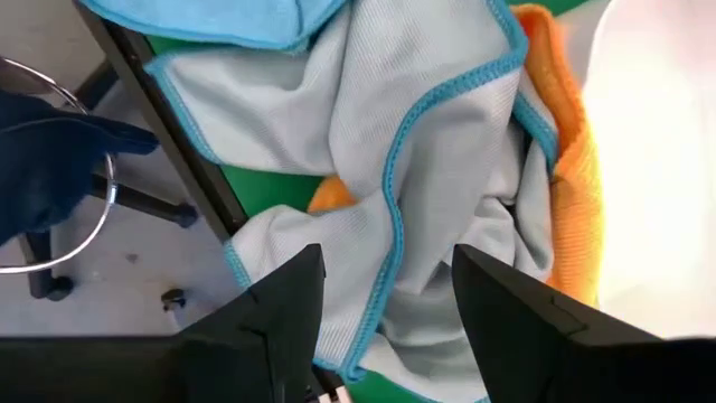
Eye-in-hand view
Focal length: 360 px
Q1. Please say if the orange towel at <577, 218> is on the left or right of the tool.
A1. right

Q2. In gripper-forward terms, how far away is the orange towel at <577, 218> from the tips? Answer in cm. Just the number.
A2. 4.4

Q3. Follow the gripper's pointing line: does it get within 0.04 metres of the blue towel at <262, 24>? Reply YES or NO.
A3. NO

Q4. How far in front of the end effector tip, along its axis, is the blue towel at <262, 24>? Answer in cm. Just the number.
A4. 6.9

